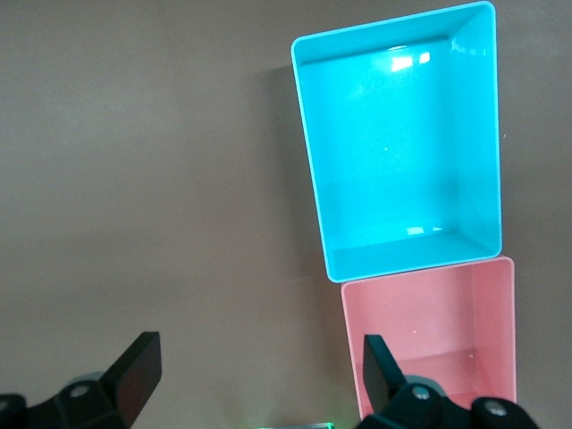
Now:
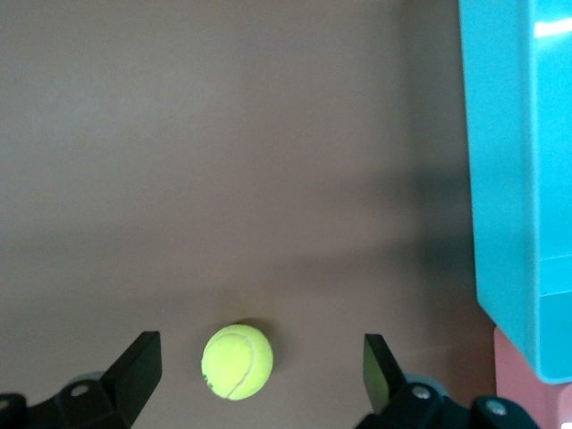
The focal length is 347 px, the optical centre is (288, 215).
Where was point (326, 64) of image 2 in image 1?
[227, 106]
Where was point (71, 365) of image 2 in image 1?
[85, 283]
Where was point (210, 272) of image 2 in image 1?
[166, 226]
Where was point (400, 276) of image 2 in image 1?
[279, 230]
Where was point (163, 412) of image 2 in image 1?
[140, 313]
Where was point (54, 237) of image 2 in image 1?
[76, 204]
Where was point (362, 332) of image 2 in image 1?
[258, 264]
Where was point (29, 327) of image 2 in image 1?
[61, 259]
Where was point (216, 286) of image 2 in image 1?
[170, 234]
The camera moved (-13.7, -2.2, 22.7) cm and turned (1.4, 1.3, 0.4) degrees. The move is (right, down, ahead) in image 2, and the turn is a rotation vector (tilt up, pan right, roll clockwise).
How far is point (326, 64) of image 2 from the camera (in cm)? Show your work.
In image 1: (227, 106)
Lens distortion: small
Corrected for the turn = (227, 106) rotated by (-1.4, -1.3, -0.4) degrees = (219, 115)
Disparity in x = 219 - 326 = -107 px
Pixels from centre = 219 - 288 = -69 px
Depth = (focal length * move right - pixels from centre * move ahead) / disparity = (347 * (-13.7) - (-69) * 22.7) / (-107) = (-4753.9 - (-1566.3)) / (-107) = -3187.6 / (-107) = 29.8 cm
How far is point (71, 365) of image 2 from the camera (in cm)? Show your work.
In image 1: (85, 283)
Lens distortion: small
Corrected for the turn = (85, 283) rotated by (-1.4, -1.3, -0.4) degrees = (74, 294)
Disparity in y = 294 - 365 = -71 px
Pixels from centre = 294 - 215 = 79 px
Depth = (focal length * move down - pixels from centre * move ahead) / disparity = (347 * (-2.2) - 79 * 22.7) / (-71) = (-763.4 - 1793.3) / (-71) = -2556.7 / (-71) = 36.0 cm
